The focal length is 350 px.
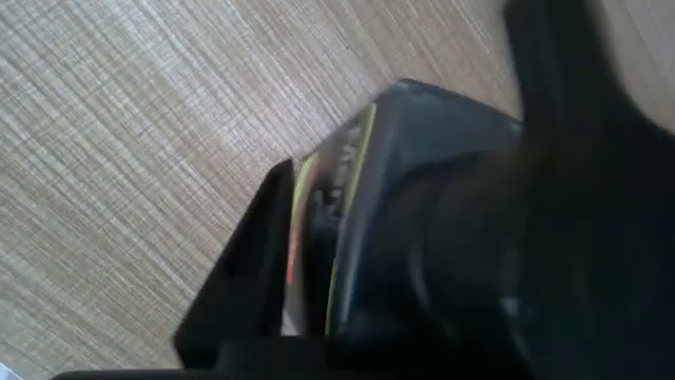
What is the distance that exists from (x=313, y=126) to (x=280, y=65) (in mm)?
31

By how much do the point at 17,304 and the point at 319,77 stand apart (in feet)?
0.500

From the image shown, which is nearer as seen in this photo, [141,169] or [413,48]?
[141,169]

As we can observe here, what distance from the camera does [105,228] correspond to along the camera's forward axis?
0.138 m

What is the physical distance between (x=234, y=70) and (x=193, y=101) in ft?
0.075

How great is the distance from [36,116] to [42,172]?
21 mm

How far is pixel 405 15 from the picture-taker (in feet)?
0.586

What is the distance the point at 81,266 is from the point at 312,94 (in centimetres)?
12.1

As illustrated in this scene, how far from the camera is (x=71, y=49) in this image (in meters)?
0.135

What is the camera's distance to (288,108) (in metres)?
0.160

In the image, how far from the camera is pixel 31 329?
0.431 feet

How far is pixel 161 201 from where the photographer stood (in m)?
0.144

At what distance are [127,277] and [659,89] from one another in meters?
0.339

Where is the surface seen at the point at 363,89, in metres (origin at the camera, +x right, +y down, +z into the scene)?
(0.013, -0.048, 0.171)

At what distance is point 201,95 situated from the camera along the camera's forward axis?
0.149 meters

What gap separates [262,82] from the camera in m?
0.157

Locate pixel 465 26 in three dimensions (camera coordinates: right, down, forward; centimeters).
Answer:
(7.1, -8.8, 19.0)

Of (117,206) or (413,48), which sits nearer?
(117,206)

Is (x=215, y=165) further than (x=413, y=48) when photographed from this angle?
No

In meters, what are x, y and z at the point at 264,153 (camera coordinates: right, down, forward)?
(-0.033, -0.015, 0.157)

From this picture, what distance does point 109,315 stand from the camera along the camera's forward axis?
5.47 inches
